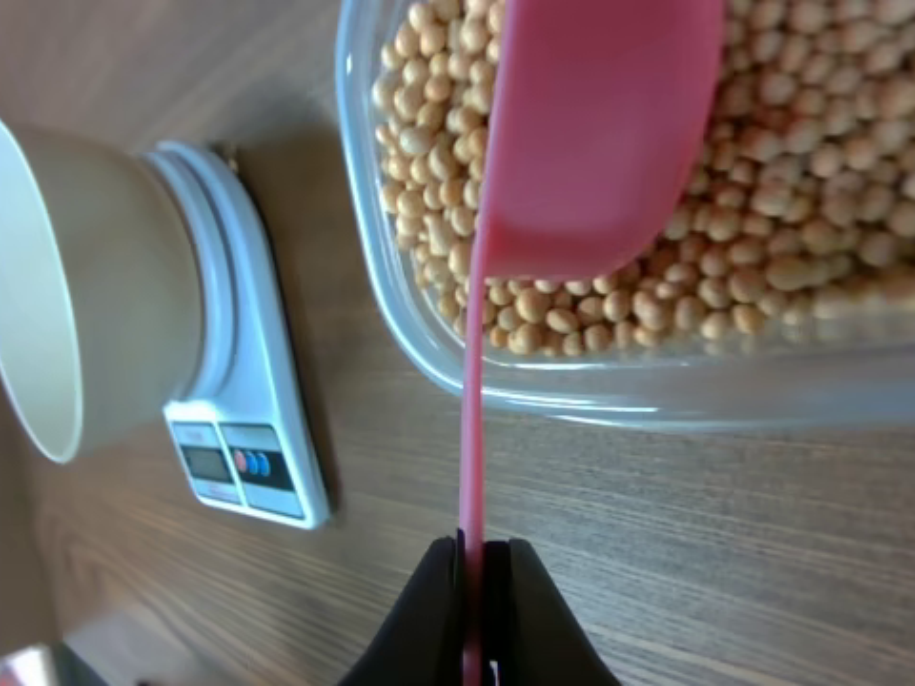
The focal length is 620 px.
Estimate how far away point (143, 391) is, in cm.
28.6
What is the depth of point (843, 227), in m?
0.115
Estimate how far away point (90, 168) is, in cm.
26.6
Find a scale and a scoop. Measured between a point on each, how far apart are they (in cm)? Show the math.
Scale: at (237, 422), depth ~ 34.4 cm
Scoop: at (607, 82), depth ~ 10.1 cm
Gap in the image plane ~ 18.0 cm
Depth gap = 34.4 - 10.1 = 24.3 cm
Distance = sqrt(gap in the image plane**2 + depth gap**2) = sqrt(18.0**2 + 24.3**2) = 30.2 cm
